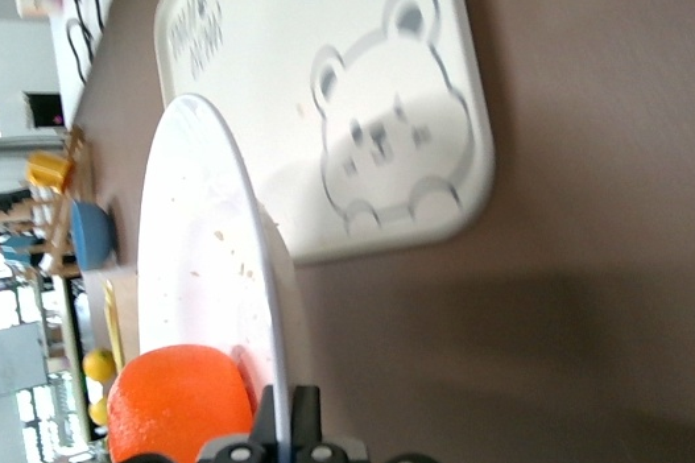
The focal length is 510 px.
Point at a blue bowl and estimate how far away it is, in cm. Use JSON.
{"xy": [92, 232], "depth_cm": 87.9}
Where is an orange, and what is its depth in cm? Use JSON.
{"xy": [177, 397], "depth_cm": 19.8}
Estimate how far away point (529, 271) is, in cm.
19.0
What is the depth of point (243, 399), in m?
0.209
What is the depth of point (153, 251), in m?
0.292
